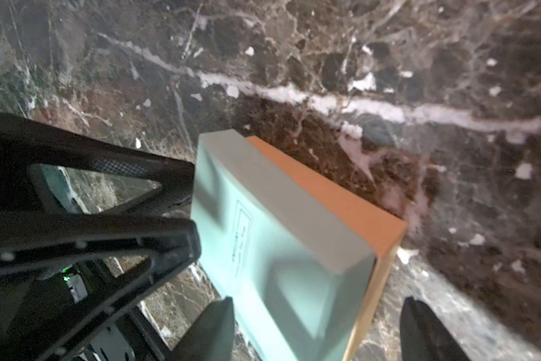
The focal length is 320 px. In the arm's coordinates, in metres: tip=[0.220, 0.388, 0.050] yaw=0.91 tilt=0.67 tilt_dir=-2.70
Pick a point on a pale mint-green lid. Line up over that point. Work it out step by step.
Pale mint-green lid: pixel (273, 261)
Going straight down, the gripper lands at: (316, 318)
Offset right in the picture ≈ -0.015 m
Offset up in the picture ≈ 0.014 m
Picture right, in the arm's axes = (cos(yaw), sin(yaw)) = (cos(0.91), sin(0.91)) = (0.614, 0.790)
Picture up, in the arm's axes = (-sin(yaw), cos(yaw)) = (-0.790, 0.614)
Move = offset right × picture right + offset up × picture up = -0.015 × (0.614, 0.790) + 0.014 × (-0.790, 0.614) = (-0.020, -0.003) m
Goal = tip + move = (0.220, 0.388) + (-0.020, -0.003) = (0.200, 0.385) m
Length of the move = √((-0.020)² + (-0.003)²) = 0.02022 m
Lined up before the move (within 0.02 m)? 0.02022 ≥ 0.02, so no
